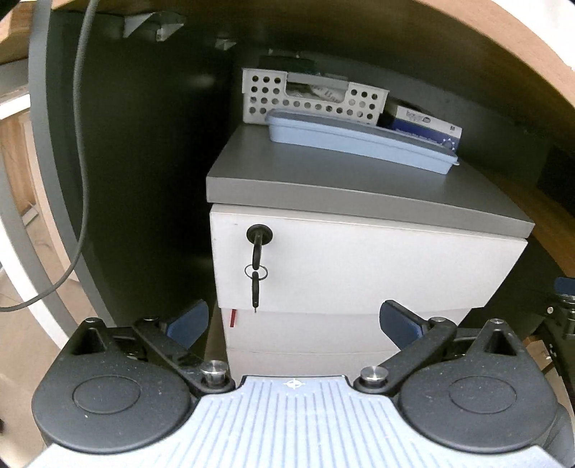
how far is it the surface at <274, 157> to the surface at <91, 133>
167 millimetres
Give me the range from the camera to the surface at <274, 157>.
251 millimetres
Need to know the nearer one: the surface at <91, 133> or the surface at <143, 366>.
The surface at <143, 366>
which is nearer, the surface at <68, 201> or the surface at <355, 396>
The surface at <355, 396>
Along the viewing direction, how far away is the surface at <412, 90>?
557 millimetres
What's the distance between the surface at <143, 366> and the surface at <355, 396>?
56 millimetres
How far are the surface at <68, 201> and the surface at <300, 173> from each other?
185 millimetres
